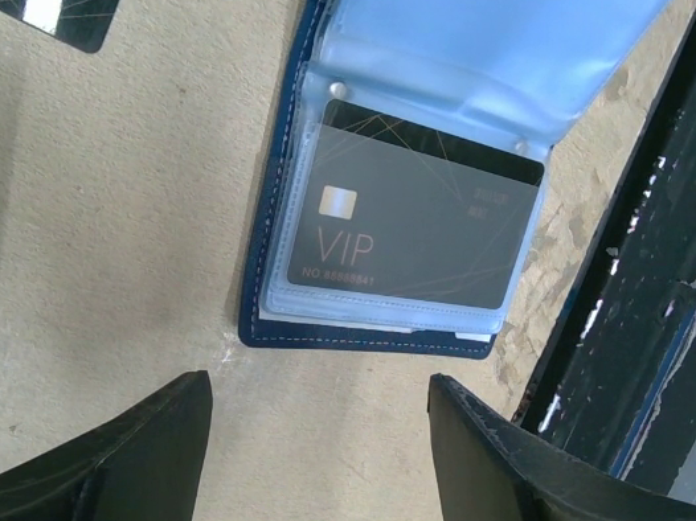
In the approach direction, what's the distance between the fingertips and the card holder near column 449, row 69?
A) 2 inches B) 3 inches
Answer:
B
State whether the card holder near column 449, row 69 appears left or right of the gripper.
A) right B) left
Answer:
A
How far from the tips of my gripper is the black card near column 418, row 195?
A) 4 inches B) 3 inches
Answer:
B
